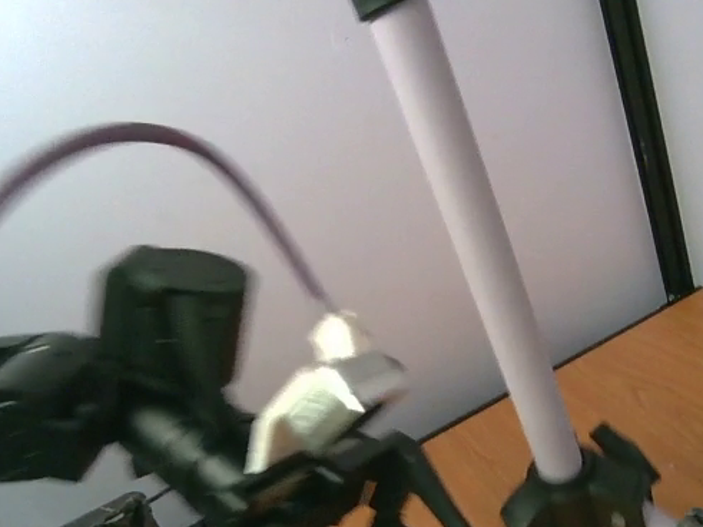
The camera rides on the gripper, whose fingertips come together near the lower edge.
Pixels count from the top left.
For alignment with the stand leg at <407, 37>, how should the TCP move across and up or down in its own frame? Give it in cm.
Left 0.4 centimetres and up 7.4 centimetres.

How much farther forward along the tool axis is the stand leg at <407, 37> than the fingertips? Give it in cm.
11.9 centimetres.

